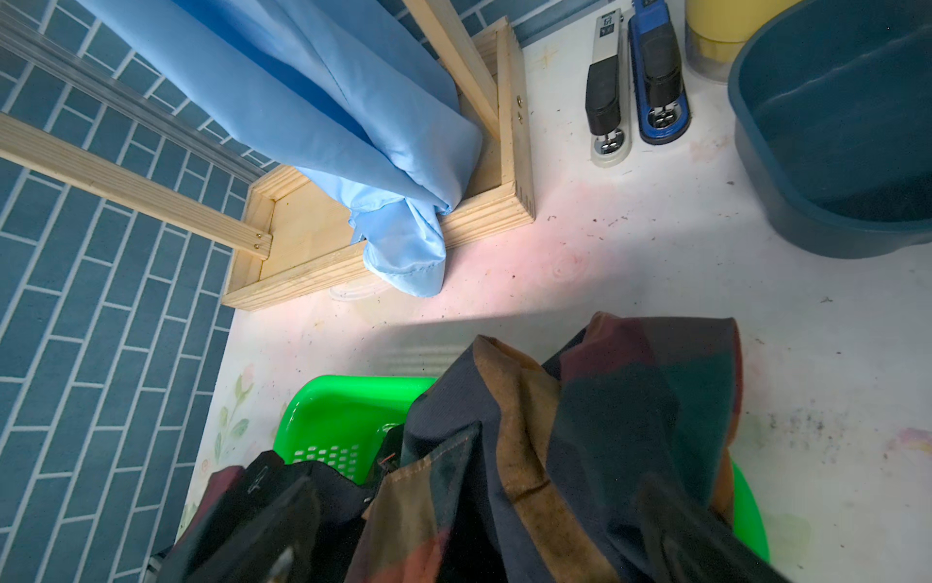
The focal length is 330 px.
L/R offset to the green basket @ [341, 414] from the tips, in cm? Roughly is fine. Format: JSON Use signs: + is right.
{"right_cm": -14}
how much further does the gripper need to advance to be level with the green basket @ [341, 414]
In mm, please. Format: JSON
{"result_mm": 197}
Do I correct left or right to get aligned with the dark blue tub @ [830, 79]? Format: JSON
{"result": "right"}
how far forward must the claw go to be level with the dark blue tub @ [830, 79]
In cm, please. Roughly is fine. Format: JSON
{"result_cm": 24}
